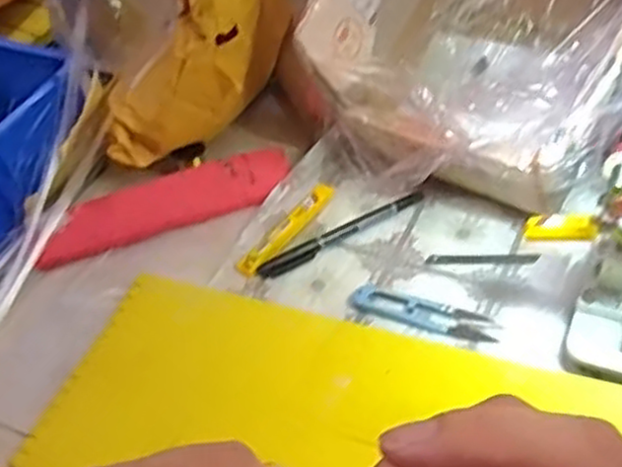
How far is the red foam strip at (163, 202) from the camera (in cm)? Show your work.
Edge pixels: (47, 243), (289, 167)
Actual size across the line of sight ≈ 19.8 cm
Size in the image = √((289 - 47)² + (243 - 167)²) = 254 px
Focal length ≈ 730 px
Depth = focal length × actual size / size in the image = 730 × 19.8 / 254 = 56.9 cm
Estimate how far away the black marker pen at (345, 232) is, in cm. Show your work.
Edge pixels: (257, 276), (422, 194)
Actual size across the line of sight ≈ 13.8 cm
Size in the image = √((422 - 257)² + (276 - 194)²) = 184 px
Depth = focal length × actual size / size in the image = 730 × 13.8 / 184 = 54.8 cm
